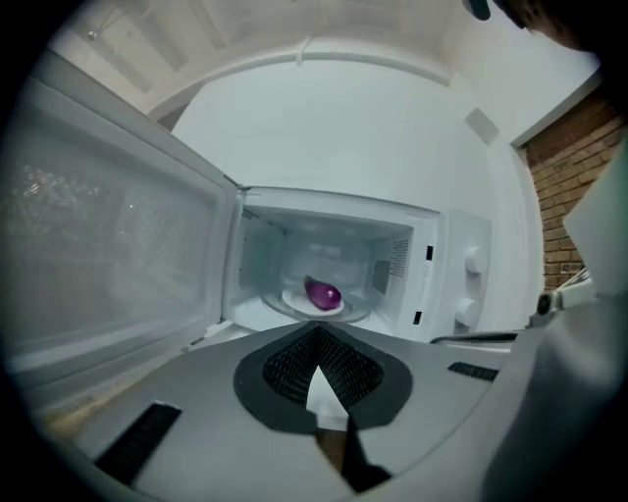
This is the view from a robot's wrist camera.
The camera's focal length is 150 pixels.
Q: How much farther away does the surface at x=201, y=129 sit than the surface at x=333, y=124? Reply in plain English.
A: The gap is 9.0 cm.
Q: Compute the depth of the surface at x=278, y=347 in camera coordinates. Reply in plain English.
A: Its depth is about 6.9 cm.
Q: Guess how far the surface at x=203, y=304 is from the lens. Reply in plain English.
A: It's roughly 16.6 cm from the lens.
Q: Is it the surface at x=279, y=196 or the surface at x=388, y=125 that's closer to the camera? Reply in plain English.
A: Should be the surface at x=279, y=196.
